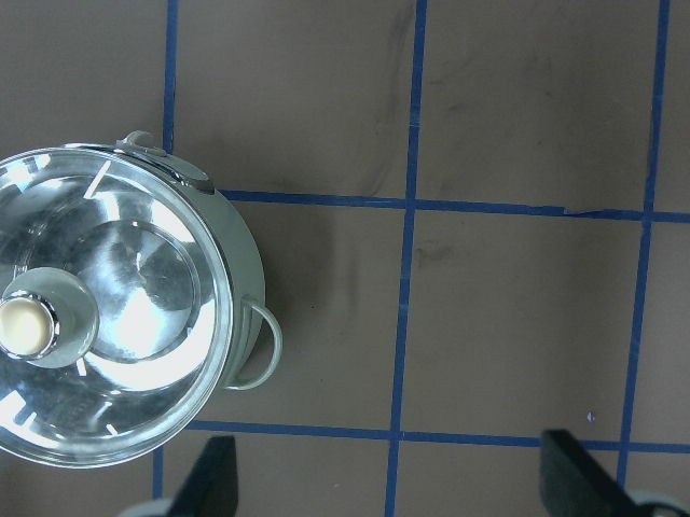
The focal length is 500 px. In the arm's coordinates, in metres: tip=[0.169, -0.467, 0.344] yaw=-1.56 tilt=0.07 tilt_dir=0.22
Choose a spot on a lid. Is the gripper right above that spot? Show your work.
Lid: pixel (115, 304)
Going straight down, the gripper lands at: (366, 308)
Offset right in the picture ≈ -0.220 m
Offset up in the picture ≈ 0.014 m
Picture right, in the arm's axes = (cos(yaw), sin(yaw)) = (cos(-1.56), sin(-1.56)) = (0.011, -1.000)
Picture up, in the arm's axes = (-sin(yaw), cos(yaw)) = (1.000, 0.011)
Move = offset right × picture right + offset up × picture up = -0.220 × (0.011, -1.000) + 0.014 × (1.000, 0.011) = (0.012, 0.220) m
New position = tip + move = (0.169, -0.467) + (0.012, 0.220) = (0.181, -0.247) m
Distance to move = √(0.012² + 0.220²) = 0.220 m
Lined up (within 0.02 m)? 0.220 ≥ 0.02, so no
